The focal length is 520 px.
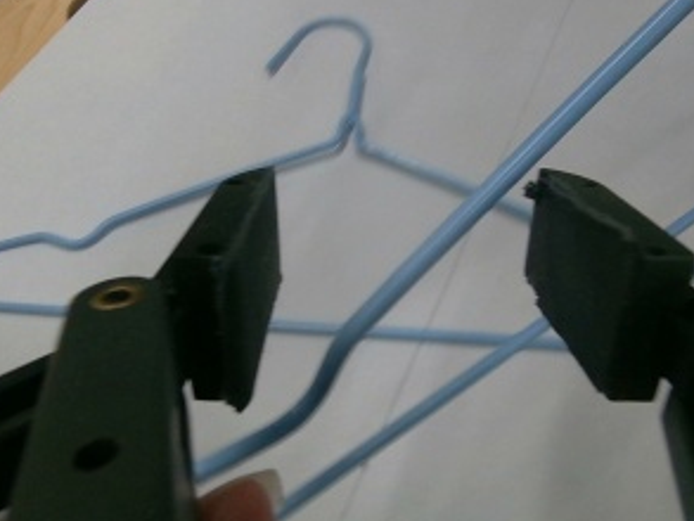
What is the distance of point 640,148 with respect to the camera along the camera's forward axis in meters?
0.256

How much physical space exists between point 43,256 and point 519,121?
0.851ft

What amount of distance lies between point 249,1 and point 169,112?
0.098 metres

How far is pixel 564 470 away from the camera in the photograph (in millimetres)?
200

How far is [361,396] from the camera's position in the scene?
22.2 centimetres

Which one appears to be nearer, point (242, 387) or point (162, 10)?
point (242, 387)

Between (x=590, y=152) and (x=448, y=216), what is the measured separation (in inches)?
3.35

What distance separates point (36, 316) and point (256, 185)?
0.678 feet

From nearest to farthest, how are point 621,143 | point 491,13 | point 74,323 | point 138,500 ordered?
point 138,500
point 74,323
point 621,143
point 491,13

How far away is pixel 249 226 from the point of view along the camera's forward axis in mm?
93

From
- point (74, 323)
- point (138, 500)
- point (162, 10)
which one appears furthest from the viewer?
point (162, 10)

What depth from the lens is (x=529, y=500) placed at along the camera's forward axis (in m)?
0.198

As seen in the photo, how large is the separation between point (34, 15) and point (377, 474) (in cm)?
39.9

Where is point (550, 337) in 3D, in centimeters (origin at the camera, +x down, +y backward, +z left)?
(3.4, -22.2, -9.0)

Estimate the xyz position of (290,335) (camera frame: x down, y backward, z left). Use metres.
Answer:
(0.034, -0.238, 0.026)

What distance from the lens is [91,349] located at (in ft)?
0.222

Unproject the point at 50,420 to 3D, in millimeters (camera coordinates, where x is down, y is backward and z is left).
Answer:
(17, -57, 32)

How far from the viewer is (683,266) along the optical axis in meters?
0.075

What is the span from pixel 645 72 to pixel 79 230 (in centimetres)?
31.8

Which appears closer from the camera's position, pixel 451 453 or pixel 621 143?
pixel 451 453

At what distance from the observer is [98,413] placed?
0.191ft

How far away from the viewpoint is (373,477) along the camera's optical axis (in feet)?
0.683

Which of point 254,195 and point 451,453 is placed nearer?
point 254,195
